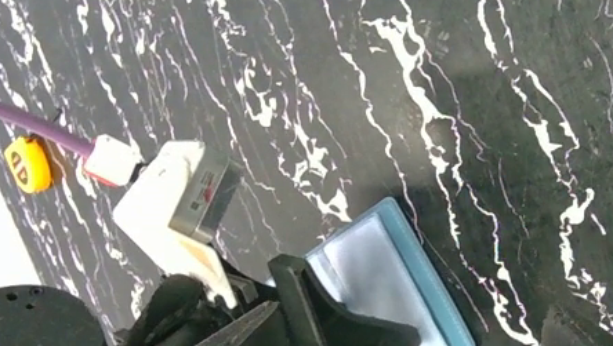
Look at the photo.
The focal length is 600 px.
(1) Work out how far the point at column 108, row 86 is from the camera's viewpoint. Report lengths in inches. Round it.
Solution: The camera is 23 inches from the point at column 108, row 86.
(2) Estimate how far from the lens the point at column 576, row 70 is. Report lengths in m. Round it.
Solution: It's roughly 0.26 metres from the lens.
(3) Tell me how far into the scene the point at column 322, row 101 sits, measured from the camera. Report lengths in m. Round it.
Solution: 0.38 metres or so.
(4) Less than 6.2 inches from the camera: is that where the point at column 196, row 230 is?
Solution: No
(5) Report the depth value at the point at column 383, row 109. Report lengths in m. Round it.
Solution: I'd say 0.35 metres.
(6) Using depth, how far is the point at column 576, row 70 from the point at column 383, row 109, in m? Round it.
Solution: 0.12 metres
